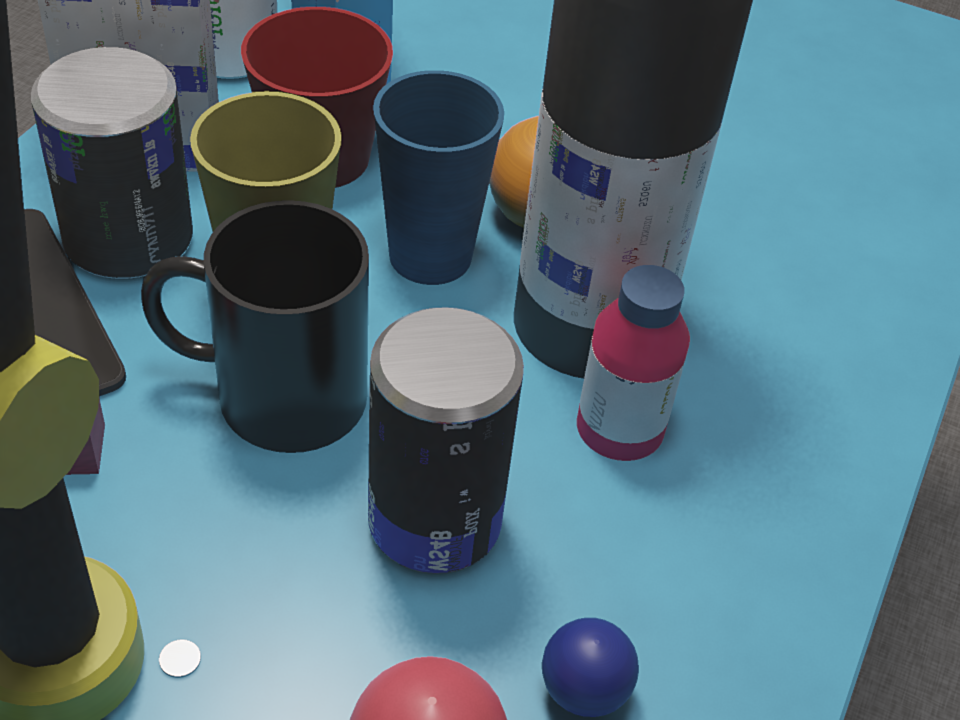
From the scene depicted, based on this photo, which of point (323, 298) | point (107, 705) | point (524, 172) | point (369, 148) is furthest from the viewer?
point (369, 148)

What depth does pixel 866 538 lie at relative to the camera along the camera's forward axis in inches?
26.51

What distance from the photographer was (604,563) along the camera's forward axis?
0.652 meters

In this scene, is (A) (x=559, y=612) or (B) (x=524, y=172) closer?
(A) (x=559, y=612)

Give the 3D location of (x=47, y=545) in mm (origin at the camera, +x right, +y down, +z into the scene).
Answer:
(-163, 70, 503)

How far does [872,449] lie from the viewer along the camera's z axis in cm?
71.3

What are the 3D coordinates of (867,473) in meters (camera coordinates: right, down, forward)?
(0.203, 0.060, 0.702)

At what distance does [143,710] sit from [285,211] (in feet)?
0.801

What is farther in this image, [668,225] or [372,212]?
[372,212]

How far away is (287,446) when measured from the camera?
26.76 inches

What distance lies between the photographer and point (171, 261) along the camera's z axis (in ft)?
2.117

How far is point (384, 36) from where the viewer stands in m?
0.795

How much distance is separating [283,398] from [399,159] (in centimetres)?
14.3

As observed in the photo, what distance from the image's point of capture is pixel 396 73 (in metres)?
0.905

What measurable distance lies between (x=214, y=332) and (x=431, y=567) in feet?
0.506

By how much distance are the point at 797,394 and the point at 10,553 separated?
0.426 m

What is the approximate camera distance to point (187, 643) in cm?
60.5

